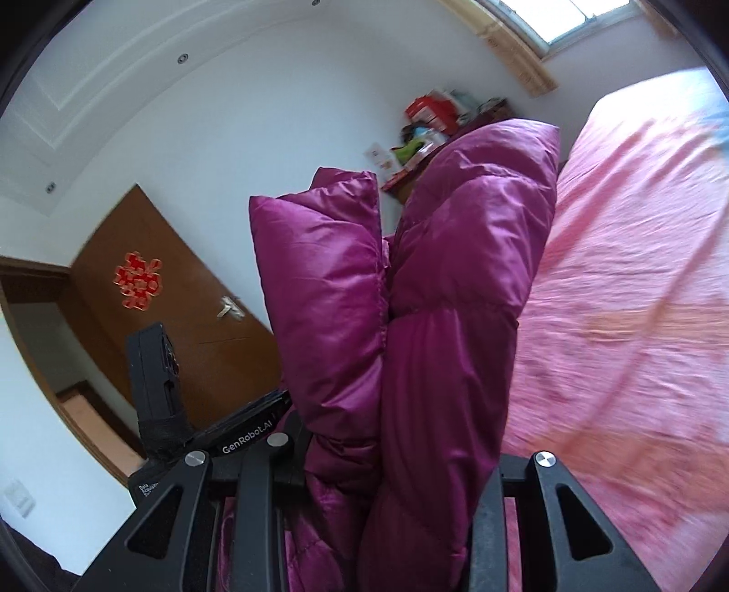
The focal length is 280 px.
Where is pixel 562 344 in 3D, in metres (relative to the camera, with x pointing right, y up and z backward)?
(0.163, -0.027, -0.192)

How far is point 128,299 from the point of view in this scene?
3.340 feet

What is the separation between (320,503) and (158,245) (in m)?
1.514

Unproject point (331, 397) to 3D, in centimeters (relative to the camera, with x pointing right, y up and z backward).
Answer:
(-1.0, -2.4, -7.6)

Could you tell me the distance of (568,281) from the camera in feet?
0.778

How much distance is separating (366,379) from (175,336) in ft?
4.749

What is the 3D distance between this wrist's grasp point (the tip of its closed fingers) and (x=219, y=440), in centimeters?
11.1

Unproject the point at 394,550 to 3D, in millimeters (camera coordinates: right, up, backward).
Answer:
(8, -71, -61)

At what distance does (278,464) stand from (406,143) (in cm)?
197.9

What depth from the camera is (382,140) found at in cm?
161.1

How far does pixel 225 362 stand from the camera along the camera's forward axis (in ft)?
4.201

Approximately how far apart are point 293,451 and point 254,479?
1.9 centimetres

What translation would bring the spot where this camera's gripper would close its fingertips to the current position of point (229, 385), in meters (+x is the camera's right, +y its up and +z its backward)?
(-0.708, -0.341, -1.158)

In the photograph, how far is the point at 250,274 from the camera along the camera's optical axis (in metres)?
1.444

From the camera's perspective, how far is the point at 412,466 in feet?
0.219

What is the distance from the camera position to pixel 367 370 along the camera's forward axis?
8.1 cm

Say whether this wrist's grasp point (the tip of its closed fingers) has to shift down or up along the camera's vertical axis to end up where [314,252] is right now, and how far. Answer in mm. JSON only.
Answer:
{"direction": "up", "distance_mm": 54}

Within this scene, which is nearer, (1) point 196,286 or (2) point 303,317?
(2) point 303,317

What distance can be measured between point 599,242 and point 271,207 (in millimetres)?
331

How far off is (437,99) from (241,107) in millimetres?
1312

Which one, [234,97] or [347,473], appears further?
[234,97]

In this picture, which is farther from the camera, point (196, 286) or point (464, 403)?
point (196, 286)

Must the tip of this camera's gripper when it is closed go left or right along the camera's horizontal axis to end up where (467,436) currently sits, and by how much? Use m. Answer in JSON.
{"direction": "right", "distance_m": 0.024}

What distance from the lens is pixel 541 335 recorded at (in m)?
0.220

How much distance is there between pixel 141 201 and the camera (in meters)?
1.011
